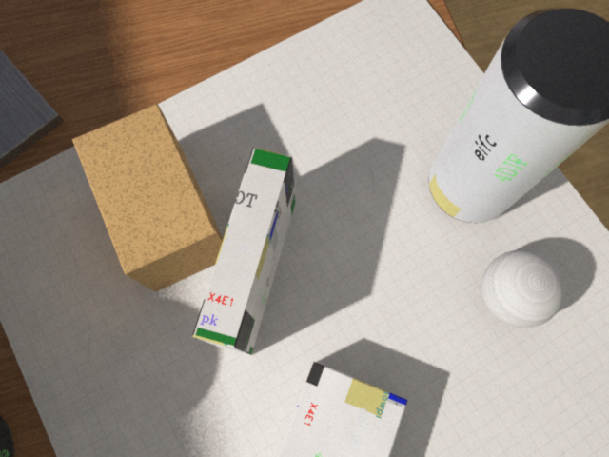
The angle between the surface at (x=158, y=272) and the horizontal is 90°.
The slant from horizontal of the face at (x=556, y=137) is 90°.
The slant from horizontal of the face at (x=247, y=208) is 0°.
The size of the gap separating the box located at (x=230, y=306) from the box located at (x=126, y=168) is 0.3 inches.
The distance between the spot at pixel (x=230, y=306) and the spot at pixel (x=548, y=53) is 6.6 inches.
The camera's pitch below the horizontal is 74°.
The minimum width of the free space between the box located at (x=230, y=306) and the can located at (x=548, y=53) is 3.3 inches.
